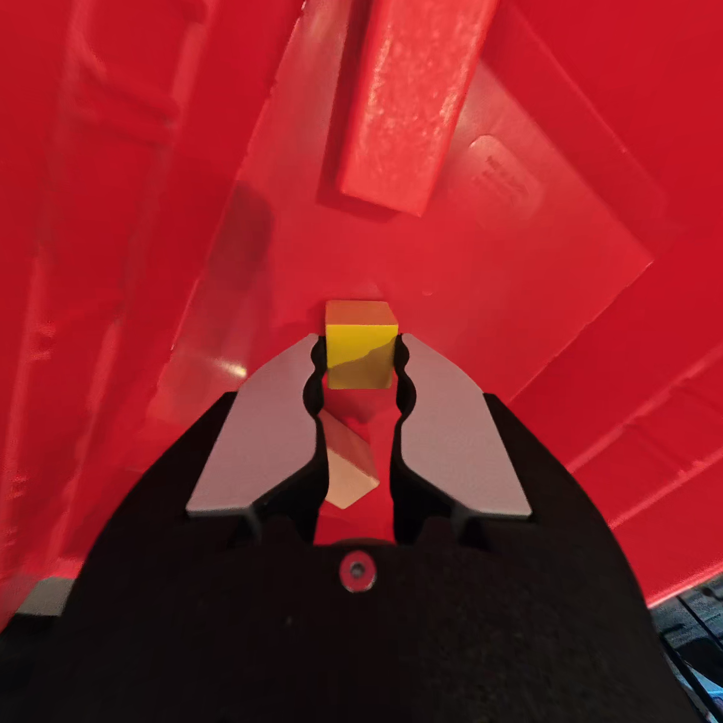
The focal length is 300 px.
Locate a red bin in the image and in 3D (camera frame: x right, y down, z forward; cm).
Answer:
(586, 313), at (12.2, -2.6, 16.4)

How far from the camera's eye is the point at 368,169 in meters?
0.09

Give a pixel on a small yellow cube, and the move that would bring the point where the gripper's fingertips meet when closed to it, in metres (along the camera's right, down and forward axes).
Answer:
(360,363), offset (0.000, 0.011, -0.015)

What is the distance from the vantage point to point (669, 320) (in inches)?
5.45

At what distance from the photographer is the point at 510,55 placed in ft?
0.34

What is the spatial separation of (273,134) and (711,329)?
0.19 m

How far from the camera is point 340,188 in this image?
9.4 cm

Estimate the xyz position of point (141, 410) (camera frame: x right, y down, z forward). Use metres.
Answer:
(-0.108, 0.024, 0.149)

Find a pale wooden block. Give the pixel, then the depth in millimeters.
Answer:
[348, 469], 160 millimeters

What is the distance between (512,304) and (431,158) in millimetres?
91

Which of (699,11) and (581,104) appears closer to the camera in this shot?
(699,11)

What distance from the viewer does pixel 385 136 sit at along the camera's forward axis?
0.289 feet

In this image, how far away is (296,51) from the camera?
98 mm

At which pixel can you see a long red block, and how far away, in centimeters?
(403, 109), 8.5 centimeters

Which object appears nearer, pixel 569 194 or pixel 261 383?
pixel 261 383

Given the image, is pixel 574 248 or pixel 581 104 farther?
pixel 574 248

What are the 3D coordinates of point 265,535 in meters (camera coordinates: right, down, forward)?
(-0.018, 0.033, 0.057)

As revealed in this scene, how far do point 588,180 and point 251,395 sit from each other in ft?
0.53

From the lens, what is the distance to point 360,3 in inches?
3.72

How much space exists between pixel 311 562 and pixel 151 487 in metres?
0.04

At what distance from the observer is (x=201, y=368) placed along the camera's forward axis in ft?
0.49
